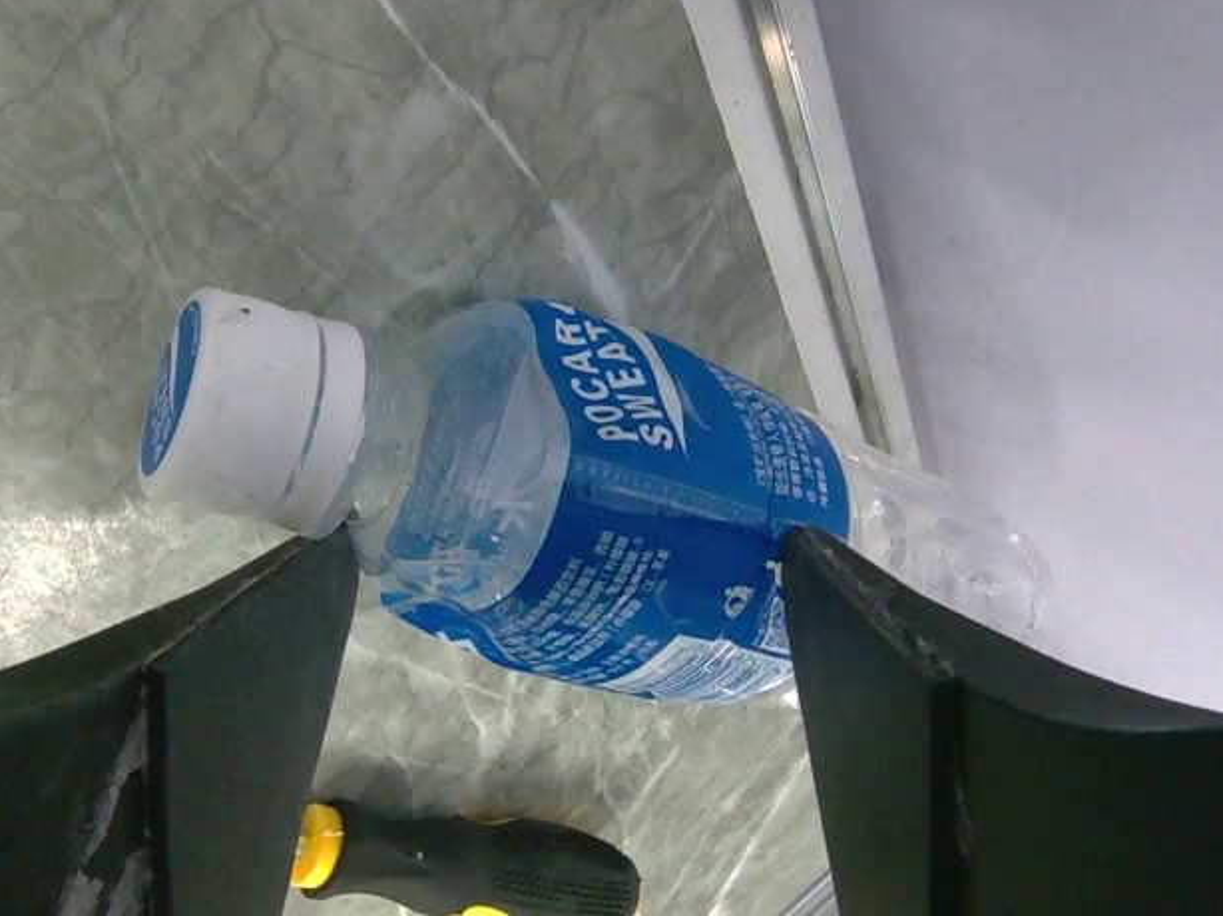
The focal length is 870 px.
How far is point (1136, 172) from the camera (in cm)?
17.0
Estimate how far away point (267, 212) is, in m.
0.139
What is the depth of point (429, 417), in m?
0.128
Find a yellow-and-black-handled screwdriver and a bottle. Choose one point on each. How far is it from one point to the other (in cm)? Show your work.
Yellow-and-black-handled screwdriver: at (455, 867), depth: about 20.4 cm
Bottle: at (566, 478), depth: about 12.2 cm
Difference across the image: about 10.1 cm
Depth difference = 20.4 - 12.2 = 8.2 cm
Total distance = sqrt(difference across the image^2 + depth difference^2) = sqrt(10.1^2 + 8.2^2) = 13.0 cm
